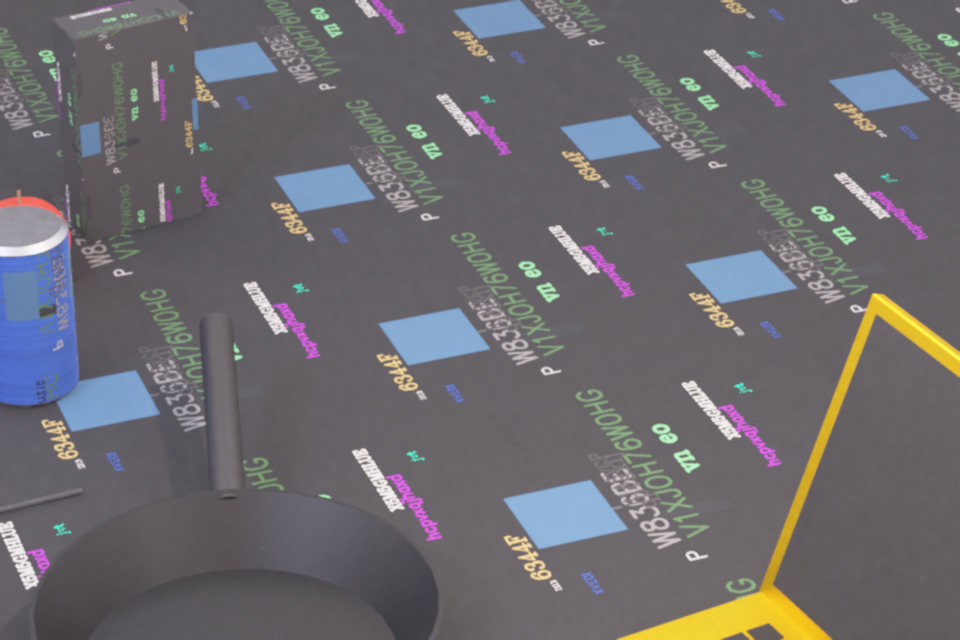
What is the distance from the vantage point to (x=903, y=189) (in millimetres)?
2299

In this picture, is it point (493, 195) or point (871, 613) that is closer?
point (871, 613)

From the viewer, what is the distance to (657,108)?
7.927ft

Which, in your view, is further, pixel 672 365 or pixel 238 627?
pixel 672 365

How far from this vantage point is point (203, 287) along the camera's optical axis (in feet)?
7.11

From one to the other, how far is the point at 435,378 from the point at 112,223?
310 mm

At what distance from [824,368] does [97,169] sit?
21.47 inches

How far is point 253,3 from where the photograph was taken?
2587 mm

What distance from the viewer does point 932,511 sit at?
170.7 cm

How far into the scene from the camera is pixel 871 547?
68.79 inches

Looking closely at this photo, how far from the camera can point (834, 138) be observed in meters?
2.37

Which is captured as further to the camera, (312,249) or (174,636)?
(312,249)

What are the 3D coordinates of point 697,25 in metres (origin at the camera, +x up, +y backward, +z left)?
(0.247, -2.552, -0.183)

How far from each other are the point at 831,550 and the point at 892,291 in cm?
42.8

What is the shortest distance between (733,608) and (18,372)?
0.52 meters

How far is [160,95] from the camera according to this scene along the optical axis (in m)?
2.19

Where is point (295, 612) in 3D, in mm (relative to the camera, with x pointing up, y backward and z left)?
(-175, -1820, 111)

